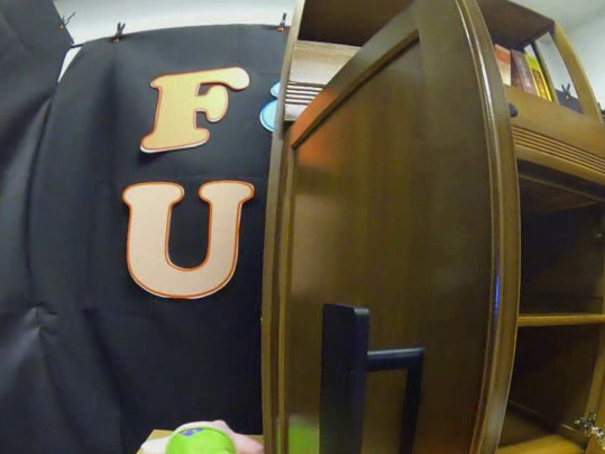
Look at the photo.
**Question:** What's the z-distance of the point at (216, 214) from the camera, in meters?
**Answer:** Its depth is about 0.851 m.

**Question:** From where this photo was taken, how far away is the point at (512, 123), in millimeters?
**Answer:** Depth: 406 mm.

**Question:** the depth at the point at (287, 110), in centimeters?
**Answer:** The point at (287, 110) sits about 37.6 cm away.

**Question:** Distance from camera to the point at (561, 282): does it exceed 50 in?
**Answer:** No

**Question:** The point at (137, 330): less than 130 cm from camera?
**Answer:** Yes

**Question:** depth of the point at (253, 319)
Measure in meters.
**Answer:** Its depth is about 0.818 m.

